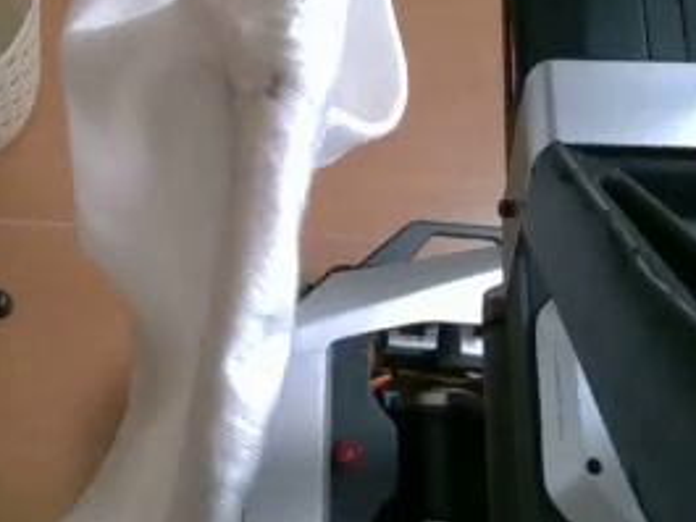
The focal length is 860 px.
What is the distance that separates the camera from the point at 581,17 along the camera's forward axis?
1.685 ft

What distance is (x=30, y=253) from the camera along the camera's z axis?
49.12 inches

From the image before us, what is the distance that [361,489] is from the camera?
109.4cm

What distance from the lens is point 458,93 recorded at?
1.44 m

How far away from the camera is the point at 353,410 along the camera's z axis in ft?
3.66

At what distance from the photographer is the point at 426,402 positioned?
3.685ft

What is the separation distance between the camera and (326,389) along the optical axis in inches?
43.96

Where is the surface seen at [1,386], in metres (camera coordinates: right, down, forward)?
(-0.508, 0.189, 1.197)

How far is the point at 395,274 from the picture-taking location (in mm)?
1117

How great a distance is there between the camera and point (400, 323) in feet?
3.65

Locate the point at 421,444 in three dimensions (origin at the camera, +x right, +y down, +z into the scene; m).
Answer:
(0.083, 0.224, 1.107)
